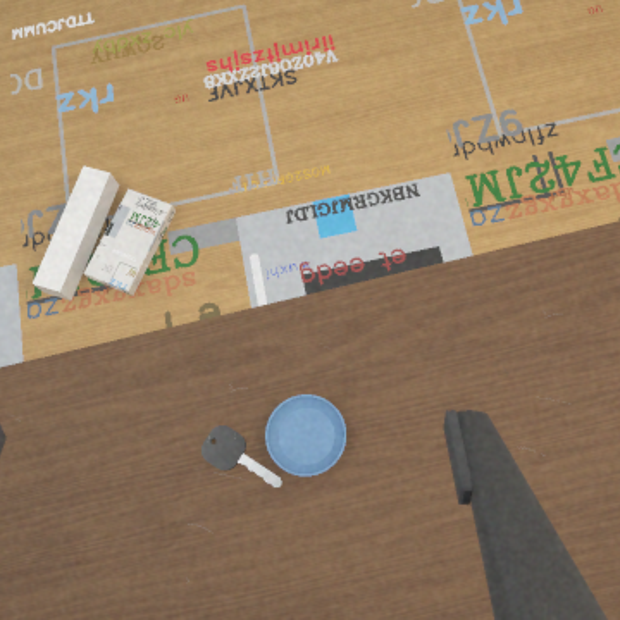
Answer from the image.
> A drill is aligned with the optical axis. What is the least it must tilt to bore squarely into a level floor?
18°
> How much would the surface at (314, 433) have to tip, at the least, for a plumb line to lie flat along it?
90°
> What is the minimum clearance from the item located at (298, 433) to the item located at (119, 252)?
14 centimeters
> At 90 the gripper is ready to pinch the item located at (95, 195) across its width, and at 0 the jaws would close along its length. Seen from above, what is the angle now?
71°
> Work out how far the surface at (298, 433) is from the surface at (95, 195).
23 centimeters
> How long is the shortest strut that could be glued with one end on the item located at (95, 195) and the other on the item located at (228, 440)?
15 centimeters
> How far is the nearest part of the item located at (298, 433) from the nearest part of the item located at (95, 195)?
18 centimeters
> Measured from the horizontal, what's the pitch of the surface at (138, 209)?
0°
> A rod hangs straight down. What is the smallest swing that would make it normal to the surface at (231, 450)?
1°
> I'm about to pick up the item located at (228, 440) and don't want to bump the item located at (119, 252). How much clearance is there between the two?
12 centimeters
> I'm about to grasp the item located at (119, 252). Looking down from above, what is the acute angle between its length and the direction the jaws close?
66°
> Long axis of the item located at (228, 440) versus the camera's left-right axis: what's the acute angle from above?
32°
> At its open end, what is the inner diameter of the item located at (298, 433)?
5 centimeters
